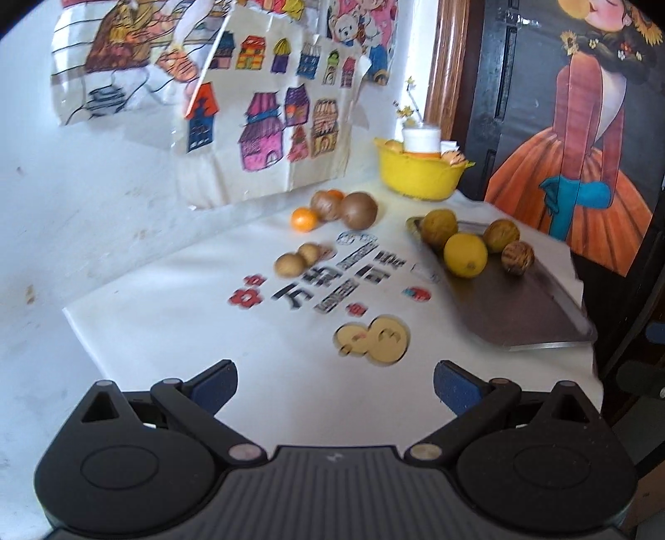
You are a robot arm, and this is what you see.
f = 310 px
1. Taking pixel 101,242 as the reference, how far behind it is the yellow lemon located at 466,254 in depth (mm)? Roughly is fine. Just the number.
90
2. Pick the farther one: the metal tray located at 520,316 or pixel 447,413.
metal tray located at 520,316
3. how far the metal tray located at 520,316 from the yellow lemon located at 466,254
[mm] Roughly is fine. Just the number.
100
